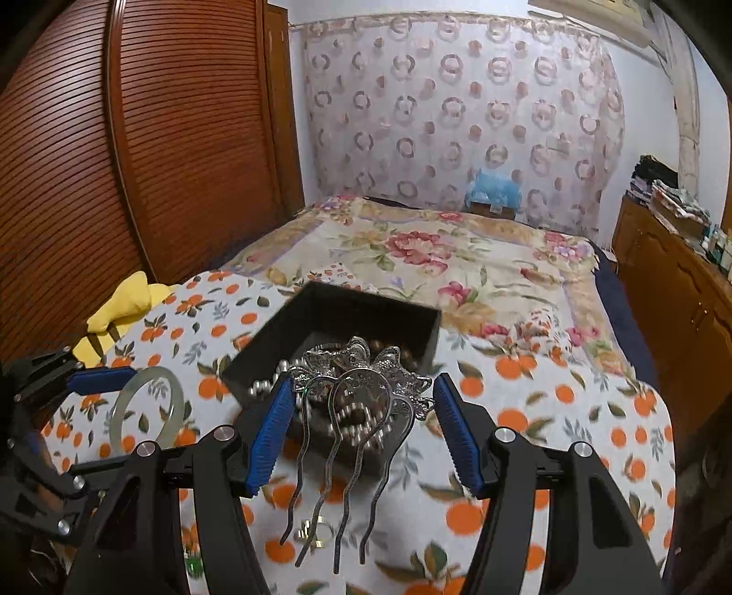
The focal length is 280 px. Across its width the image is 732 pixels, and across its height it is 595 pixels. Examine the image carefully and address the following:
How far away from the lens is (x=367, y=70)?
1.45m

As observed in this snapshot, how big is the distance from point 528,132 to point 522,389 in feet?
6.23

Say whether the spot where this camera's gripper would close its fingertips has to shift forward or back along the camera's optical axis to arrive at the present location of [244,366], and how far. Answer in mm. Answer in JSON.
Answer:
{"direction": "forward", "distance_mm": 74}

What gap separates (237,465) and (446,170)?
2047 millimetres

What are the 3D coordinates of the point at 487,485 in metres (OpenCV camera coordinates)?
(0.034, 0.049, 0.061)

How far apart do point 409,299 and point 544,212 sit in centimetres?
150.3

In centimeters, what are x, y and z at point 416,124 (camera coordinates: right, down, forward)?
(35.2, -125.7, 161.1)

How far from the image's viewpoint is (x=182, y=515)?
13.9cm

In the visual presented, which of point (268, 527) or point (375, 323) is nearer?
point (268, 527)

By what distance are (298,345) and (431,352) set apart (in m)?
0.13

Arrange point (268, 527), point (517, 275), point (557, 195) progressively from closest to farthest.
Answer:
point (268, 527), point (517, 275), point (557, 195)

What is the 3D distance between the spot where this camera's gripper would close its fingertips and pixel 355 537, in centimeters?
11.3

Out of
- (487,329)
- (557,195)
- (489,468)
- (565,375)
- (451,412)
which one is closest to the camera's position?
(489,468)

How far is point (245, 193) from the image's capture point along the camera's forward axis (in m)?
1.05

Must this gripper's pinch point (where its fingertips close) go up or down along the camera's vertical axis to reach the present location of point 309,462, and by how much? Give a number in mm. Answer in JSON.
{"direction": "down", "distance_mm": 78}

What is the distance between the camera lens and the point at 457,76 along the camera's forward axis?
1293 mm

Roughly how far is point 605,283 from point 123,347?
1.39m

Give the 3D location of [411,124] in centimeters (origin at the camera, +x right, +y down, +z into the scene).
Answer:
(32.5, -126.3, 162.2)

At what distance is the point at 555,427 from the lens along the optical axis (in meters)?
0.18

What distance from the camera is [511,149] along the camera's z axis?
1471 millimetres

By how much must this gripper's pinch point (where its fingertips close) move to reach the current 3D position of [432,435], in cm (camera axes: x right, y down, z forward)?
(5.0, 6.0, 6.7)

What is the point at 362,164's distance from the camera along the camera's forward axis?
6.350ft

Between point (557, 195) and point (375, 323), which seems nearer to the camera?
point (375, 323)

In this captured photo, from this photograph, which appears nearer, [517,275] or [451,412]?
[451,412]

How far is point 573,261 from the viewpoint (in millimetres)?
926

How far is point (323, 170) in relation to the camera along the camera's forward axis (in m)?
2.08

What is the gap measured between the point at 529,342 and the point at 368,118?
1.88 metres
